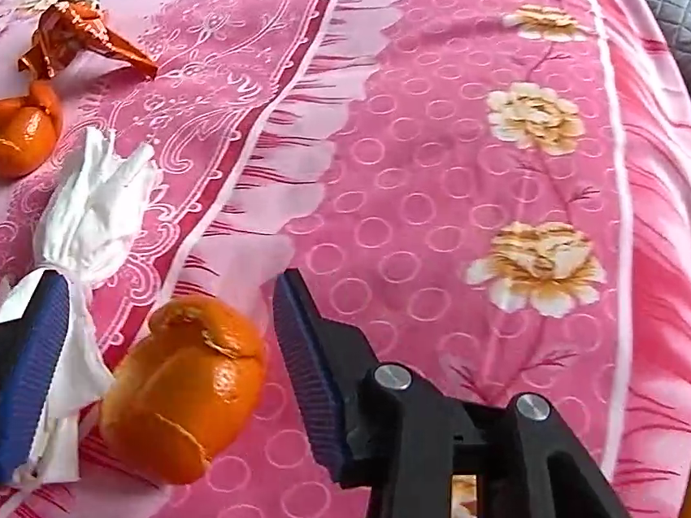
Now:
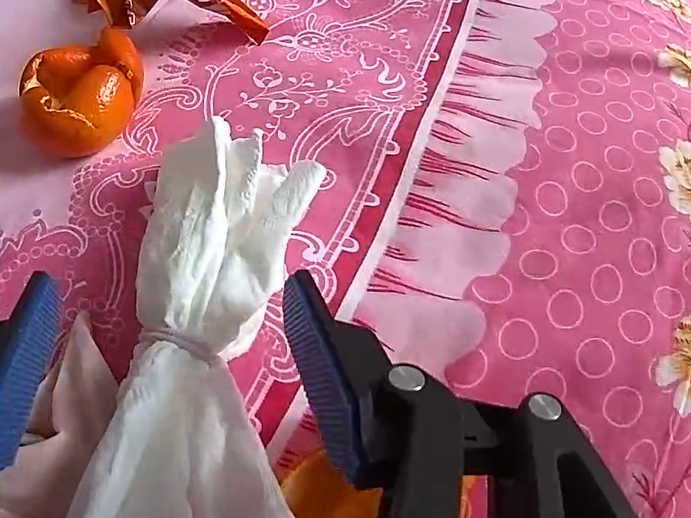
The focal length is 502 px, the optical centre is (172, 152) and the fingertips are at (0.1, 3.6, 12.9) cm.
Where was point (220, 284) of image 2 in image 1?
[79, 229]
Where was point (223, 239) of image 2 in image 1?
[84, 202]
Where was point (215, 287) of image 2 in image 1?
[75, 232]
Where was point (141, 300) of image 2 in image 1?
[34, 252]
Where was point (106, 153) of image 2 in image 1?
[36, 172]
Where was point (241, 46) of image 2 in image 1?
[140, 83]
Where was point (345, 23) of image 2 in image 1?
[221, 52]
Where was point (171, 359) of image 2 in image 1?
[41, 275]
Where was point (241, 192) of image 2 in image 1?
[98, 171]
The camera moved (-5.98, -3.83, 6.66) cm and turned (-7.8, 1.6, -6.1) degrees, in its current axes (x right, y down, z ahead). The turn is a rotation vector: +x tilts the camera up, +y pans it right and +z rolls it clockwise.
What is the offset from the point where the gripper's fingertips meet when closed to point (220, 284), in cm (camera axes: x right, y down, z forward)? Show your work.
Same point in image 1: (79, 229)
Lens distortion: small
Without the rotation = (79, 229) rotated by (7.8, -1.6, 6.1) degrees = (61, 149)
Parallax in x = 61 - 220 = -159 px
Pixels from centre = 61 - 172 = -111 px
Depth = (focal length · move right - pixels from centre · move ahead) / parallax = (502 · (-5.98) - (-111) · 6.66) / (-159) = (-3001.96 - (-739.26)) / (-159) = -2262.7 / (-159) = 14.2 cm
Right of the camera = (x - centre x) · depth / focal length = (220 - 172) · 14.2 / 502 = 1.4 cm
Down from the camera = (y - centre y) · depth / focal length = (284 - 152) · 14.2 / 502 = 3.7 cm
Offset = (right, down, depth) - fingertips = (1.4, 3.7, 14.2) - (0.1, 3.6, 12.9) = (1.3, 0.1, 1.3) cm
Is that point where the fingertips would close? maybe
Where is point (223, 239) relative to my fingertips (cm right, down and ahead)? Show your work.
Same point in image 1: (84, 202)
Lens distortion: small
Without the rotation = (84, 202) rotated by (7.8, -1.6, 6.1) degrees = (69, 123)
Parallax in x = 69 - 223 = -154 px
Pixels from centre = 69 - 172 = -103 px
Depth = (focal length · move right - pixels from centre · move ahead) / parallax = (502 · (-5.98) - (-103) · 6.66) / (-154) = (-3001.96 - (-685.98)) / (-154) = -2315.98 / (-154) = 15.0 cm
Right of the camera = (x - centre x) · depth / focal length = (223 - 172) · 15.0 / 502 = 1.5 cm
Down from the camera = (y - centre y) · depth / focal length = (239 - 152) · 15.0 / 502 = 2.6 cm
Offset = (right, down, depth) - fingertips = (1.5, 2.6, 15.0) - (0.1, 3.6, 12.9) = (1.4, -1.0, 2.1) cm
Is that point where the fingertips would close? no
